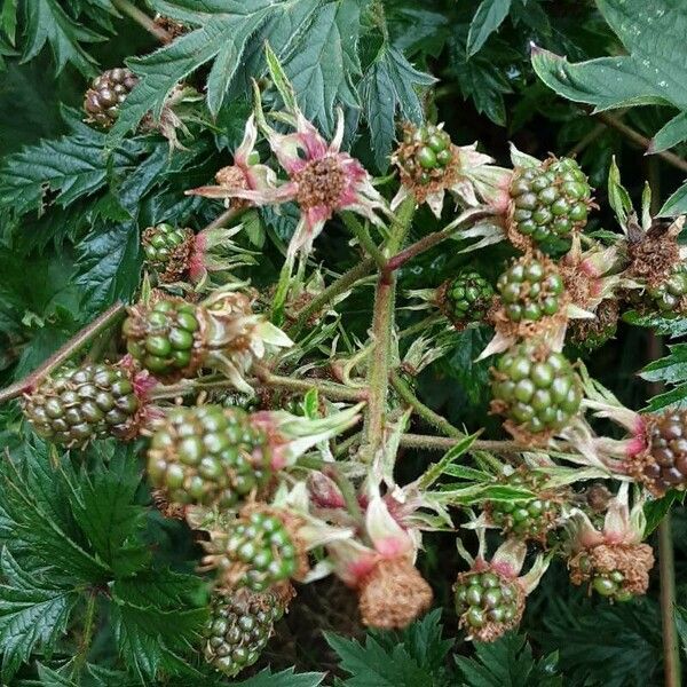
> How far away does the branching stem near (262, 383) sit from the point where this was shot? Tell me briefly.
Depth: 24.6cm.
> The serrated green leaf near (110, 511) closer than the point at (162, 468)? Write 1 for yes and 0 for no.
0
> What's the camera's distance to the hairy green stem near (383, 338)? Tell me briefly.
Close to 25.6cm.
